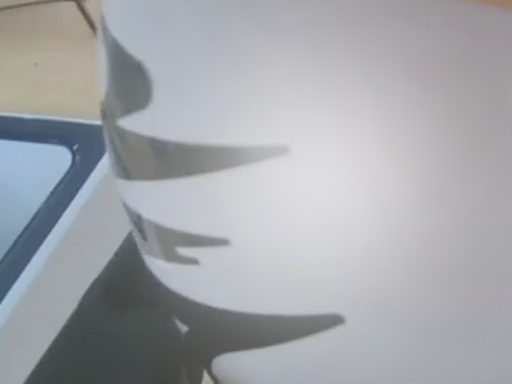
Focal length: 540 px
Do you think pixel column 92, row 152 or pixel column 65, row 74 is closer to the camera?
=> Pixel column 92, row 152
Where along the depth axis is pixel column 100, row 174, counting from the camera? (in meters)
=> Approximately 0.197m
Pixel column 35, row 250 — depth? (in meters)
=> Approximately 0.178m
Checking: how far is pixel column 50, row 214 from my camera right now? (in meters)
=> Approximately 0.188m
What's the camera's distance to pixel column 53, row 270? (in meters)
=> Approximately 0.180m
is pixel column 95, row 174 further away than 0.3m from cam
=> No
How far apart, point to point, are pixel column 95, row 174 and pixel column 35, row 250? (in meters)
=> Approximately 0.033m
